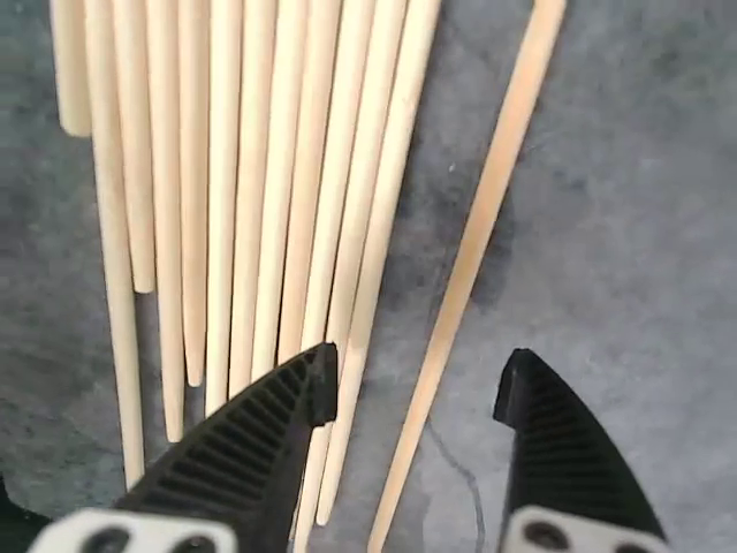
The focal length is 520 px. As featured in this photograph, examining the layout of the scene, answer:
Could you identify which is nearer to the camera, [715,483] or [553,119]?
[553,119]

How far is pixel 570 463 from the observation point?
0.292 ft

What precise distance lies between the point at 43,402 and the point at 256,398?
0.086 meters

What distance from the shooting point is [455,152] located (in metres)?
0.113

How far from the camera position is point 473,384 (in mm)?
149

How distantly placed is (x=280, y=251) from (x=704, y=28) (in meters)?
0.099

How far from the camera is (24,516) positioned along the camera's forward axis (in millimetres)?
178

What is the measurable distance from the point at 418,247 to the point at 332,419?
46 mm

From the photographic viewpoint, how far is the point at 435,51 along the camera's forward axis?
0.102 metres

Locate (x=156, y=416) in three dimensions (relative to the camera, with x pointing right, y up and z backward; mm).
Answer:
(-68, -42, -159)

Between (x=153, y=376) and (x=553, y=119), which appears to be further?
(x=153, y=376)

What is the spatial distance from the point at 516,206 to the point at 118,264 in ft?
0.307

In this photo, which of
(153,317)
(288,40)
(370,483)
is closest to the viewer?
(288,40)

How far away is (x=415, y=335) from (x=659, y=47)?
0.277ft

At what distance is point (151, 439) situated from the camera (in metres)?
0.164

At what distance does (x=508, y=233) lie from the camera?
0.123m

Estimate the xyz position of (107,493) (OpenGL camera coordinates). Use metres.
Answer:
(-0.090, -0.072, -0.173)

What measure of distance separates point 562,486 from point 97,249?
0.112 m

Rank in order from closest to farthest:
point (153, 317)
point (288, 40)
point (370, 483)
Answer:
1. point (288, 40)
2. point (153, 317)
3. point (370, 483)

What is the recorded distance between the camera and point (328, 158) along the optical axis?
0.112 m

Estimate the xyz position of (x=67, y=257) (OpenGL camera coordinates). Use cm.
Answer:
(-7.5, 0.5, -12.6)

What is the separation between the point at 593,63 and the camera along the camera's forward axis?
0.339ft

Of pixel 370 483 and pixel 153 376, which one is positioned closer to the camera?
pixel 153 376
